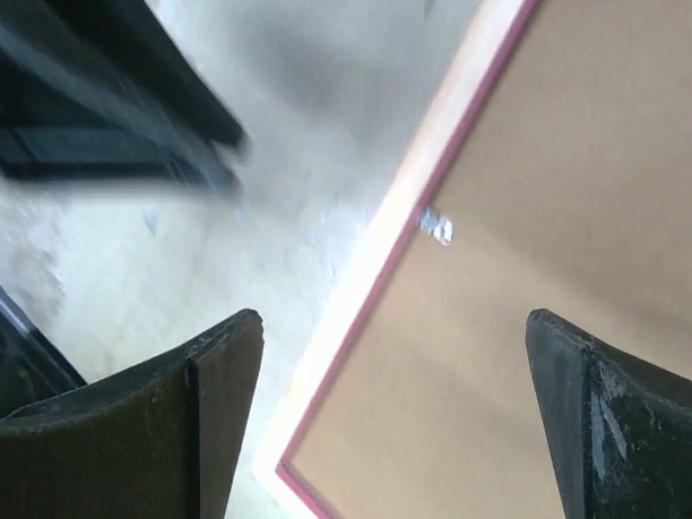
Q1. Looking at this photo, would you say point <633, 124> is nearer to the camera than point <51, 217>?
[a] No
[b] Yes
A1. b

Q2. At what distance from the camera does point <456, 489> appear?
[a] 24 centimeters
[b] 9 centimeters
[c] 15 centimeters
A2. a

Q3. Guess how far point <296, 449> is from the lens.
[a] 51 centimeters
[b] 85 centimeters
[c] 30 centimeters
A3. c

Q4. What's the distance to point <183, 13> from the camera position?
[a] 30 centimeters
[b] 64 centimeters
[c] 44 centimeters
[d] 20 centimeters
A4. a

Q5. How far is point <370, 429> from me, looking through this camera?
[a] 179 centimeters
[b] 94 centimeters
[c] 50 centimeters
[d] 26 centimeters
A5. d

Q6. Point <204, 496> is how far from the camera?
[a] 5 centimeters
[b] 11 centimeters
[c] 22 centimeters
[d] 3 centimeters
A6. b

